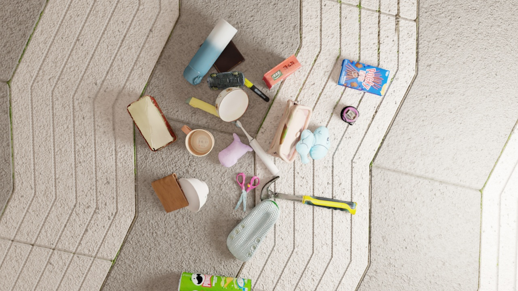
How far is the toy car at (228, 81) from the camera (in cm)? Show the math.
Endpoints: (207, 82), (245, 79)
Real span ≈ 12.1 cm
Span in the image = √((245 − 207)² + (82 − 79)²) = 38 px
Focal length ≈ 370 px
Distance = focal length × real span ÷ span in the image = 370 × 12.1 ÷ 38 = 117.8 cm
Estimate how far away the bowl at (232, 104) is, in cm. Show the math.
Endpoints: (231, 87), (231, 121)
Real span ≈ 10.9 cm
Span in the image = 121 − 87 = 34 px
Distance = focal length × real span ÷ span in the image = 370 × 10.9 ÷ 34 = 118.6 cm
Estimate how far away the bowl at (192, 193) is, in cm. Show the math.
Endpoints: (194, 178), (194, 212)
Real span ≈ 11.0 cm
Span in the image = 212 − 178 = 34 px
Distance = focal length × real span ÷ span in the image = 370 × 11.0 ÷ 34 = 119.7 cm
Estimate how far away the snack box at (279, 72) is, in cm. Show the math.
Endpoints: (265, 83), (298, 60)
Real span ≈ 12.4 cm
Span in the image = √((298 − 265)² + (83 − 60)²) = 40 px
Distance = focal length × real span ÷ span in the image = 370 × 12.4 ÷ 40 = 114.7 cm
